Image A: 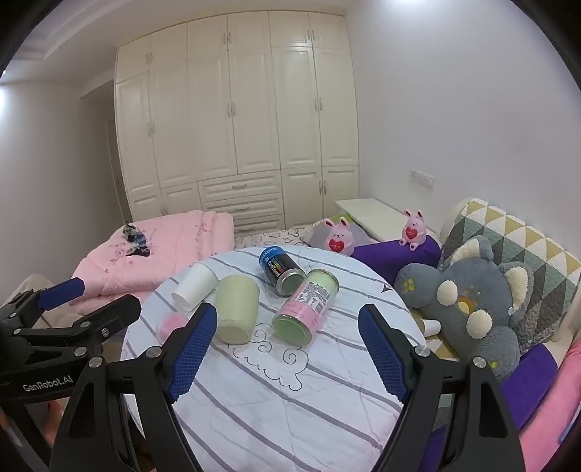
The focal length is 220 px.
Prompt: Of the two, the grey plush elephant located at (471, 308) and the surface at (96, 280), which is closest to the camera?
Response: the grey plush elephant located at (471, 308)

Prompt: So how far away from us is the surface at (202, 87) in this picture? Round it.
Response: roughly 1.53 meters

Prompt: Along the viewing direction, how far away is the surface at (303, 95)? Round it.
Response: roughly 1.70 meters

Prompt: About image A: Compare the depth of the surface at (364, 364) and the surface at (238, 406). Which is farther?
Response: the surface at (364, 364)

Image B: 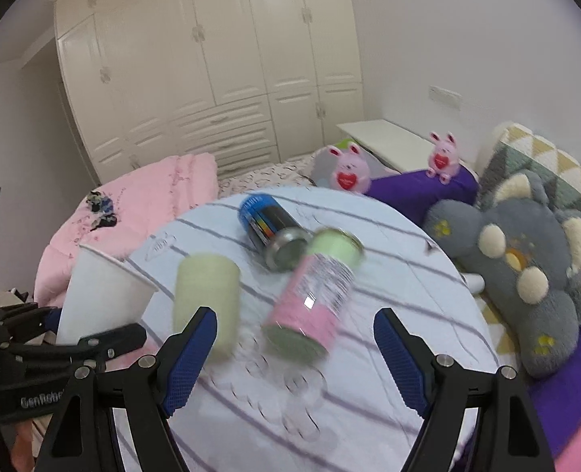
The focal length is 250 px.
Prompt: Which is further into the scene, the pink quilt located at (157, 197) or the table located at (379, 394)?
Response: the pink quilt

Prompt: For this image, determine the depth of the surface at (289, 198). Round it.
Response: roughly 0.45 meters

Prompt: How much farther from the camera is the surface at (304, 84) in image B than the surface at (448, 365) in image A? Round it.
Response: 1.61 meters

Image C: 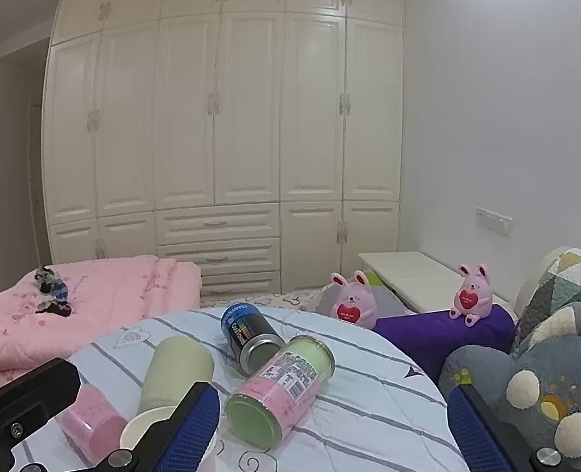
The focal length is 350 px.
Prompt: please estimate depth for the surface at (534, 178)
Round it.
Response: roughly 1.05 meters

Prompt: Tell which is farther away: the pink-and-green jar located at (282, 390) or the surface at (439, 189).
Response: the surface at (439, 189)

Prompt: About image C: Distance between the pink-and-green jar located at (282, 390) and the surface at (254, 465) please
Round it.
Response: roughly 0.08 meters

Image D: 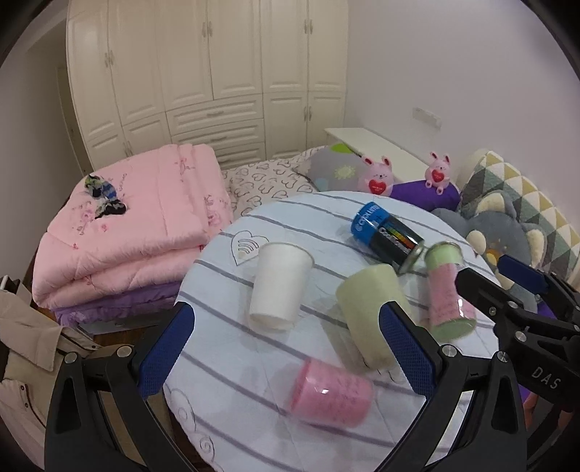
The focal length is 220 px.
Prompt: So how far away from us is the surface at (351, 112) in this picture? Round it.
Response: roughly 1.74 meters

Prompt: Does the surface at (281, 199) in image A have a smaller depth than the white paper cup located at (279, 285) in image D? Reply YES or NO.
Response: NO

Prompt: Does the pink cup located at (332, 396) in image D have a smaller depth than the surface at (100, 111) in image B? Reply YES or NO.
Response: YES

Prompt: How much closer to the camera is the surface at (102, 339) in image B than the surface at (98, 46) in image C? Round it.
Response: 1.66 meters

